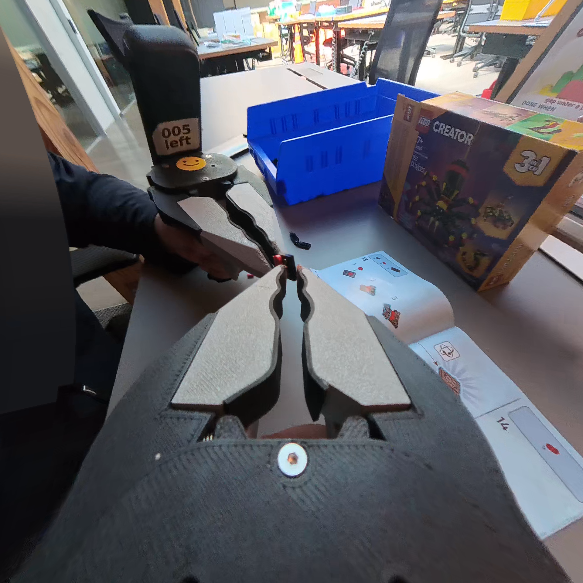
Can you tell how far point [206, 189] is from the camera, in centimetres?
20.9
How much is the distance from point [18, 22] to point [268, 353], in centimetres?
528.5
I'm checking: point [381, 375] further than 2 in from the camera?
Yes.
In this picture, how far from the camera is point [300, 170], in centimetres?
36.8
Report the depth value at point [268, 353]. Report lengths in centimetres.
7.9
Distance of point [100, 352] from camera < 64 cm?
Yes.
